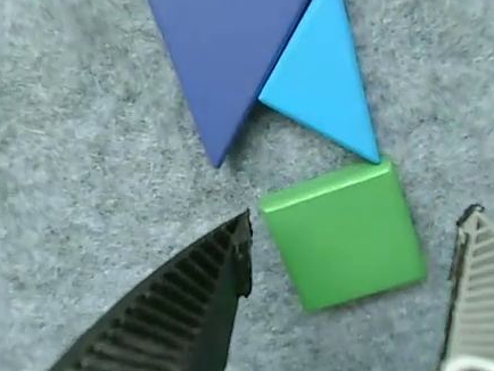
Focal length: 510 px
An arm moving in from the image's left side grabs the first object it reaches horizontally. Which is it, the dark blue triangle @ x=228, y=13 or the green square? The dark blue triangle
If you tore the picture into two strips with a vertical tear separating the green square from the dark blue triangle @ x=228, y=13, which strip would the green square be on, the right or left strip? Right
